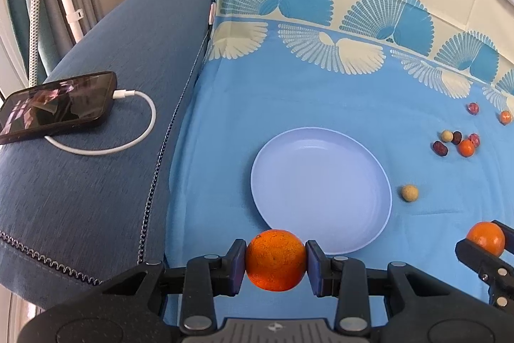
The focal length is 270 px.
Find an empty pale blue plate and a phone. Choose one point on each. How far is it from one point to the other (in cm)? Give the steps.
Empty pale blue plate: at (320, 189), depth ≈ 37.3 cm
Phone: at (57, 105), depth ≈ 18.8 cm
Difference across the image ≈ 29.6 cm
Depth difference = 37.3 - 18.8 = 18.5 cm
Straight-line distance = √(difference across the image² + depth difference²) = √(29.6² + 18.5²) = 34.9 cm
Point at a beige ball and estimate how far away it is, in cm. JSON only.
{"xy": [408, 193], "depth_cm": 37.5}
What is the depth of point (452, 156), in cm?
44.9
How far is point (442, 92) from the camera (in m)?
0.556
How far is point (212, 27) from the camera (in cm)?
52.1
